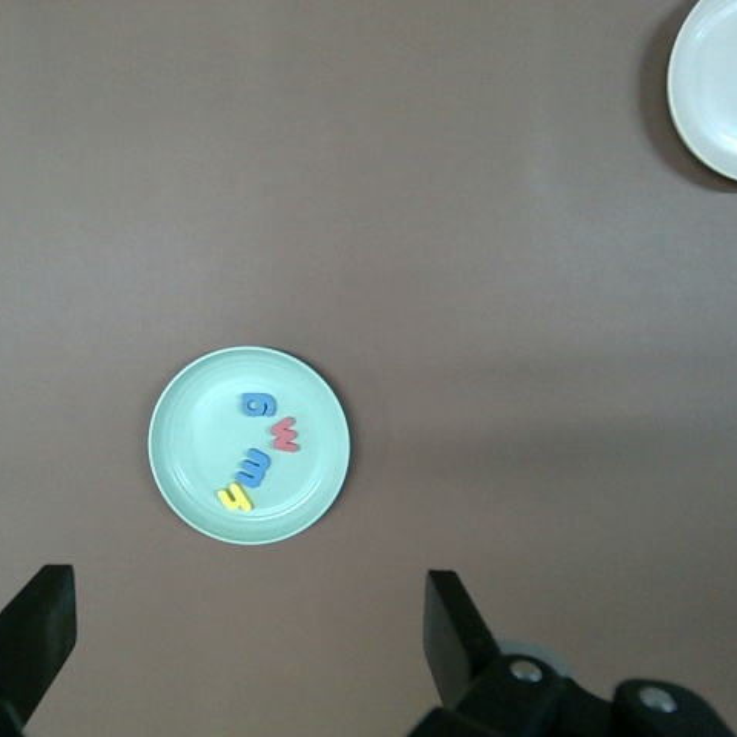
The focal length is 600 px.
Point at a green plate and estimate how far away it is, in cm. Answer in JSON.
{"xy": [200, 424], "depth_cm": 60.7}
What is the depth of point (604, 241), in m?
0.578
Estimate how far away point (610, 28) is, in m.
0.558
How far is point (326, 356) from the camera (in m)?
0.600
